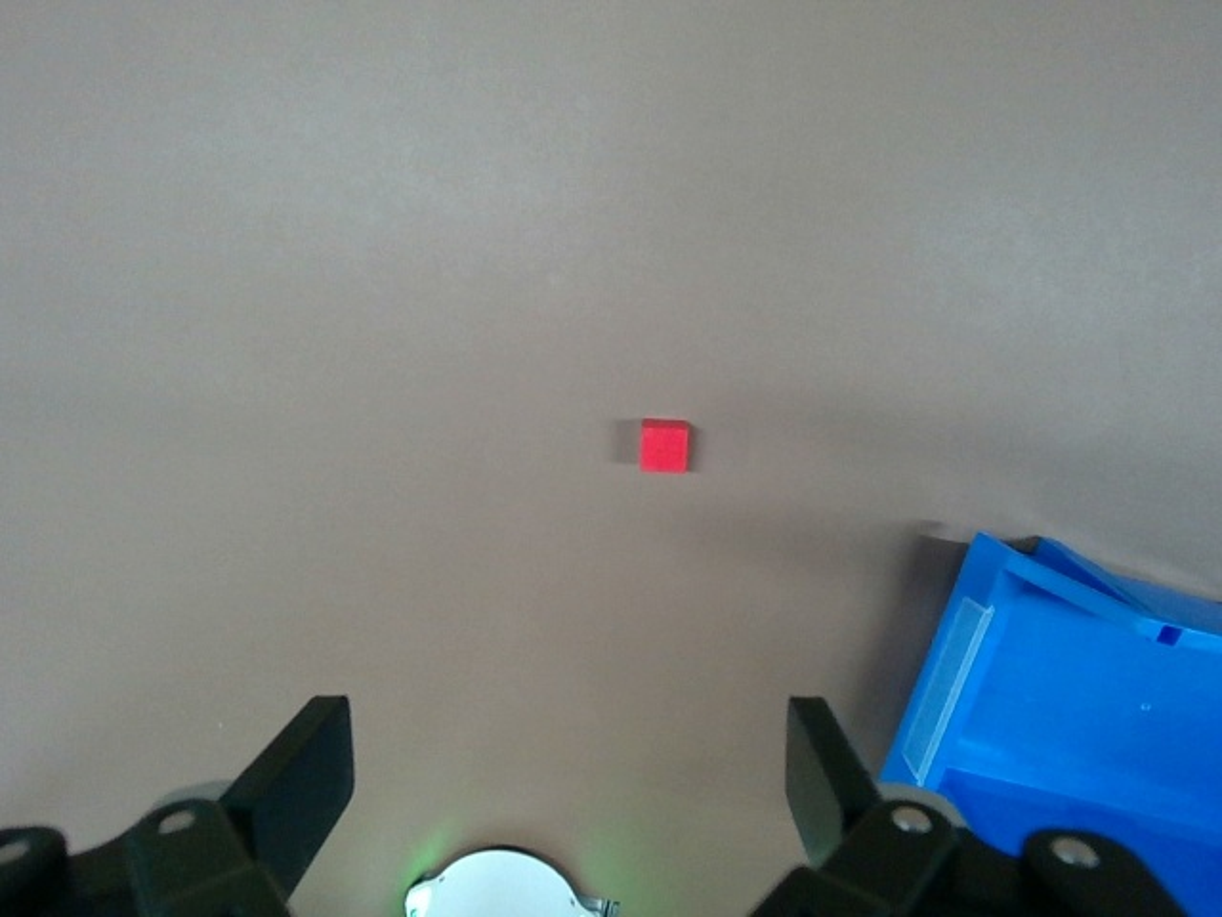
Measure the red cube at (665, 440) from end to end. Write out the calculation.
Actual size ≈ 3.9 cm
Edges: (665, 421), (665, 472)
Size in the image = 472 - 421 = 51 px
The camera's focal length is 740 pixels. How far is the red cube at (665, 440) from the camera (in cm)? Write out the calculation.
Distance = focal length · actual size / size in the image = 740 · 3.9 / 51 = 56.6 cm
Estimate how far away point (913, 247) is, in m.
0.546
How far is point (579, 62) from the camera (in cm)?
52.9
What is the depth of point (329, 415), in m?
0.604
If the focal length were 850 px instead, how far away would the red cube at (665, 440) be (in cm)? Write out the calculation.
Distance = focal length · actual size / size in the image = 850 · 3.9 / 51 = 65.0 cm
